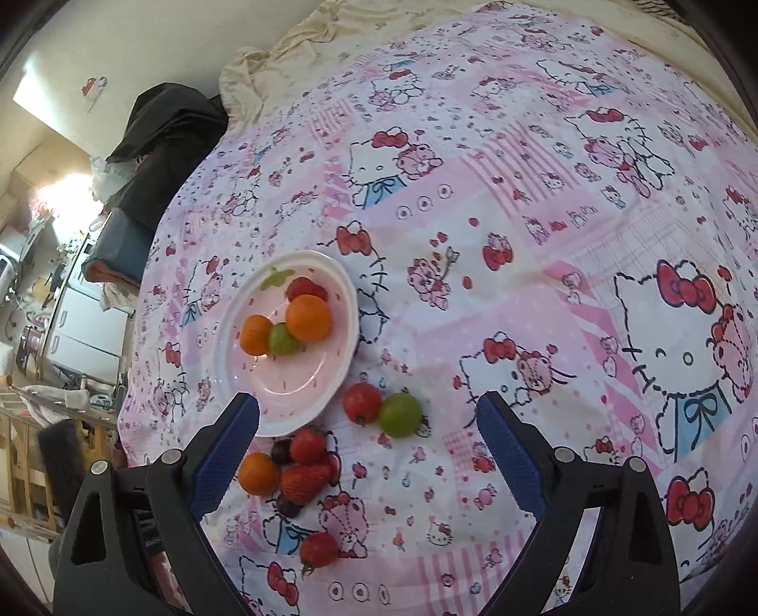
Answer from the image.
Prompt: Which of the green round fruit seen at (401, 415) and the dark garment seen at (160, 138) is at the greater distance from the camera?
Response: dark garment

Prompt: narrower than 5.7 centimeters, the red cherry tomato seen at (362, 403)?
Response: Yep.

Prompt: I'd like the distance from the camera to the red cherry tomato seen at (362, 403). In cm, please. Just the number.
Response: 20.6

